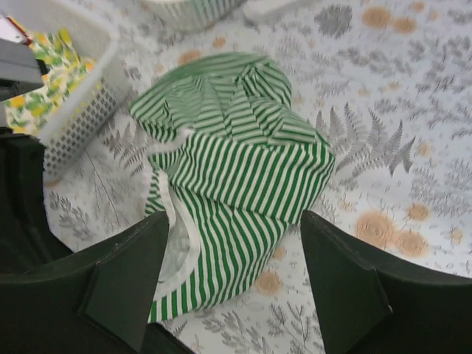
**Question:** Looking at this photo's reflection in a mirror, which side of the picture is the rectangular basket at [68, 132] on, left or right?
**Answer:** right

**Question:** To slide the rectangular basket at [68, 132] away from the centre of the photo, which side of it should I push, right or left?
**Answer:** right

